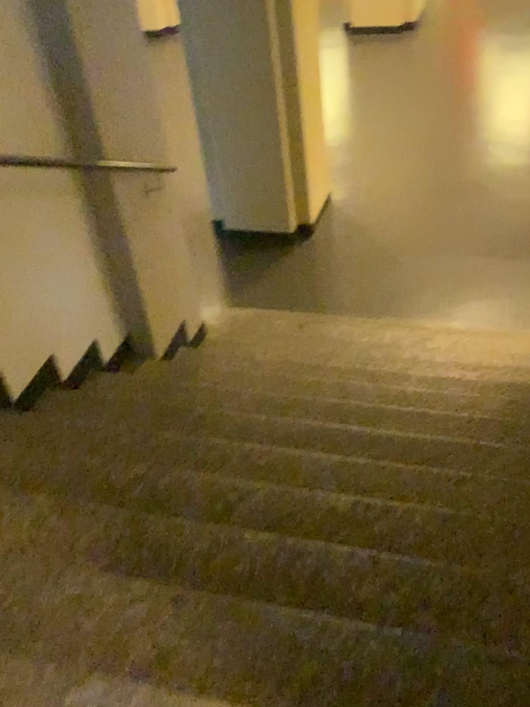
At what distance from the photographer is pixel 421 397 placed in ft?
11.7

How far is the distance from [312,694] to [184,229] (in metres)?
3.10

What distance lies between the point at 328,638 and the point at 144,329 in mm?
2634

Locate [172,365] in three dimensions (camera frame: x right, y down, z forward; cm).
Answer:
(-44, 6, 403)

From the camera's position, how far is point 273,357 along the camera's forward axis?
4.19m

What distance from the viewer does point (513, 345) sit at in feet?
15.0

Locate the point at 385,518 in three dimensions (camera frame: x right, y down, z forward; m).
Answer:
(0.33, 0.46, 2.34)

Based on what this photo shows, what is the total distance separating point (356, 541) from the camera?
2.18 m

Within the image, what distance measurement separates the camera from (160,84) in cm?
385

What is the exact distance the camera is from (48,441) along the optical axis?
9.34 feet

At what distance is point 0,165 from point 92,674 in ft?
6.61

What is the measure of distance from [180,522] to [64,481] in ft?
1.47

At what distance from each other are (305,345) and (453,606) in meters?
2.67

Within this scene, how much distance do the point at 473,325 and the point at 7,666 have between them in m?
3.95

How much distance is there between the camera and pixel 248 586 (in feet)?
6.39

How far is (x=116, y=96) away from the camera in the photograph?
355cm

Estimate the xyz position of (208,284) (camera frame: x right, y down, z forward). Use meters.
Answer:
(-0.32, -0.38, 4.78)

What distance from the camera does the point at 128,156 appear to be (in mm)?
3716
